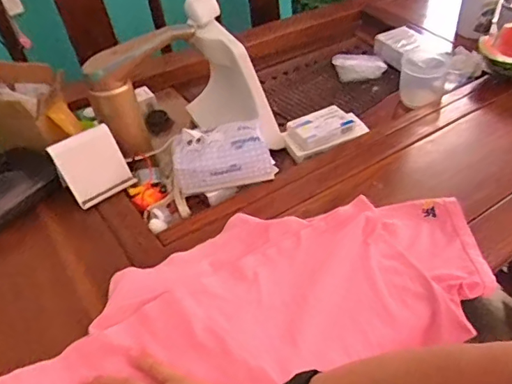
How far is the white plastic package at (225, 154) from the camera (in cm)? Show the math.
Edges: (173, 165), (269, 150)
Real span: about 14.7 cm
Span in pixels = sqrt((269 - 173)^2 + (165 - 150)^2) = 97 px
Focal length: about 470 px
Distance from the camera = focal length * real span / span in pixels = 470 * 14.7 / 97 = 71.2 cm
